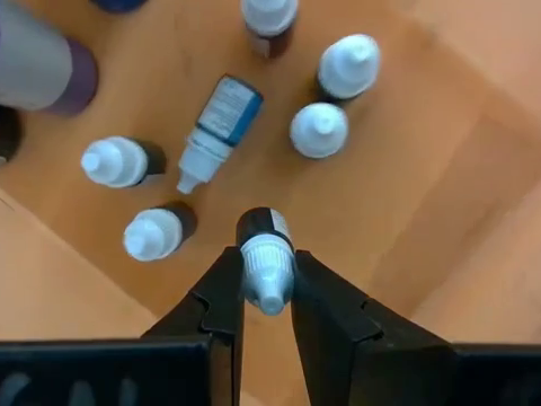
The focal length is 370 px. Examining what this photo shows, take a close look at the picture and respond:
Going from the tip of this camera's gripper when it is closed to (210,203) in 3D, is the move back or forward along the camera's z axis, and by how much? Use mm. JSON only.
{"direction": "forward", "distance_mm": 46}

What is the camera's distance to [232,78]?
133mm

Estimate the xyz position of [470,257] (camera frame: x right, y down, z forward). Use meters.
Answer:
(0.084, 0.023, 0.159)

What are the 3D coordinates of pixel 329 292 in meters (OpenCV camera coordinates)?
(0.012, 0.019, 0.079)

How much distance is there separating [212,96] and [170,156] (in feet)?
0.11

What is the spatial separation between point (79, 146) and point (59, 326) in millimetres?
85

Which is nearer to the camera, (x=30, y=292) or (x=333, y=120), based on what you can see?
(x=333, y=120)

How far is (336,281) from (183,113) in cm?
10.2

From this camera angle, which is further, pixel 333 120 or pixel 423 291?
pixel 423 291

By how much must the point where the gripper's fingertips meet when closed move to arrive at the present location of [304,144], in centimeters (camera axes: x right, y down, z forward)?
(0.9, -3.8, 0.6)

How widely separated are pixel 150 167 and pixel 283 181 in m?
0.06

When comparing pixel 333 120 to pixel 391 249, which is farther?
pixel 391 249

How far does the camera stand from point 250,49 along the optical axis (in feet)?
0.49

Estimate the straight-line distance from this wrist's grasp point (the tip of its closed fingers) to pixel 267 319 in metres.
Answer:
0.06

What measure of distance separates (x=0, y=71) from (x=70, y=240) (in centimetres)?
8.1

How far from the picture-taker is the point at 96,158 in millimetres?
108

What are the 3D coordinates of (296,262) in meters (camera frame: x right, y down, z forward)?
(0.007, 0.016, 0.097)

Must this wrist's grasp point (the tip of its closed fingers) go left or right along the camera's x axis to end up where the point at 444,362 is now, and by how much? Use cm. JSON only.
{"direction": "right", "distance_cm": 1.7}

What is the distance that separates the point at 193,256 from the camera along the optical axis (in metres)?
0.16

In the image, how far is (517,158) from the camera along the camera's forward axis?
6.06 inches

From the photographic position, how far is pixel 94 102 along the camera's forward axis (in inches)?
6.01

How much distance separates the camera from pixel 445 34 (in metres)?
0.15

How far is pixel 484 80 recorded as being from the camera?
0.15 metres

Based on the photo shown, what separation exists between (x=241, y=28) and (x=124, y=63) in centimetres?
5.2

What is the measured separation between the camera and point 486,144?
6.03 inches
